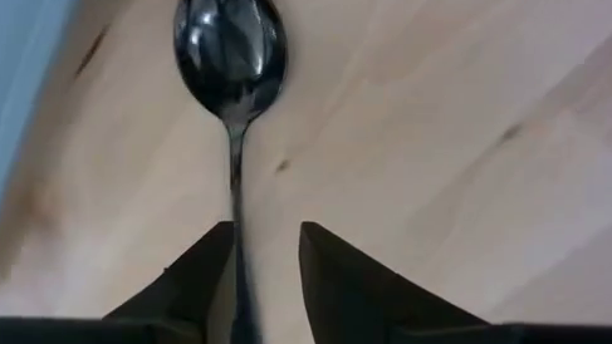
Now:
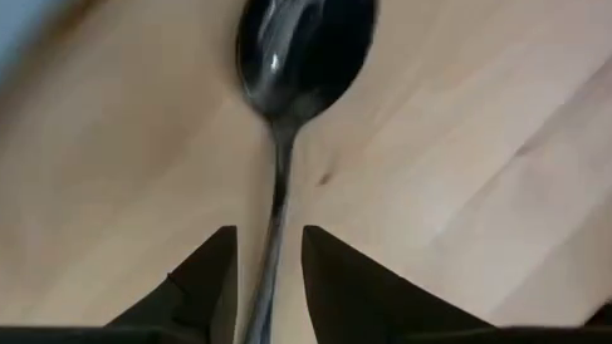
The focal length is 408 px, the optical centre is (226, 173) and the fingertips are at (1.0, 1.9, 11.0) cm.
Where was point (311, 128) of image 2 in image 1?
[261, 122]
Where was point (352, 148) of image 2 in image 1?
[306, 137]
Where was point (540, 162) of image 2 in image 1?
[538, 145]
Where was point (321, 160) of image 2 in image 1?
[277, 148]
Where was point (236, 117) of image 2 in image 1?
[200, 116]
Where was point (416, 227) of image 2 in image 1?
[386, 209]
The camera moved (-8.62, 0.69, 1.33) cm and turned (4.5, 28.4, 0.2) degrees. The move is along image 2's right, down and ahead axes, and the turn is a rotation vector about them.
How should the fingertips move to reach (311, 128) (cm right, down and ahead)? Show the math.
Same point in image 1: (261, 122)
Lens distortion: small
Without the rotation = (261, 122) rotated by (-4.5, -28.4, -0.2) degrees = (49, 152)
Shift in x = 49 - 311 = -262 px
Pixels from centre = 49 - 226 = -177 px
Depth = (focal length × move right - pixels from centre × move ahead) / shift = (408 × (-8.62) - (-177) × 1.33) / (-262) = (-3516.96 - (-235.41)) / (-262) = -3281.55 / (-262) = 12.5 cm
Right of the camera = (x - centre x) × depth / focal length = (311 - 226) × 12.5 / 408 = 2.6 cm
Down from the camera = (y - centre y) × depth / focal length = (128 - 173) × 12.5 / 408 = -1.4 cm
From the fingertips = (right, down, depth) - fingertips = (2.6, -1.4, 12.5) - (1.0, 1.9, 11.0) = (1.6, -3.3, 1.5) cm
Would closing now pinch that exact spot? no
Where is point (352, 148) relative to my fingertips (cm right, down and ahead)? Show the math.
Same point in image 1: (306, 137)
Lens distortion: small
Without the rotation = (306, 137) rotated by (-4.5, -28.4, -0.2) degrees = (99, 169)
Shift in x = 99 - 352 = -253 px
Pixels from centre = 99 - 226 = -127 px
Depth = (focal length × move right - pixels from centre × move ahead) / shift = (408 × (-8.62) - (-127) × 1.33) / (-253) = (-3516.96 - (-168.91)) / (-253) = -3348.05 / (-253) = 13.2 cm
Right of the camera = (x - centre x) × depth / focal length = (352 - 226) × 13.2 / 408 = 4.1 cm
Down from the camera = (y - centre y) × depth / focal length = (148 - 173) × 13.2 / 408 = -0.8 cm
From the fingertips = (right, down, depth) - fingertips = (4.1, -0.8, 13.2) - (1.0, 1.9, 11.0) = (3.1, -2.7, 2.2) cm
Would closing now pinch that exact spot? no
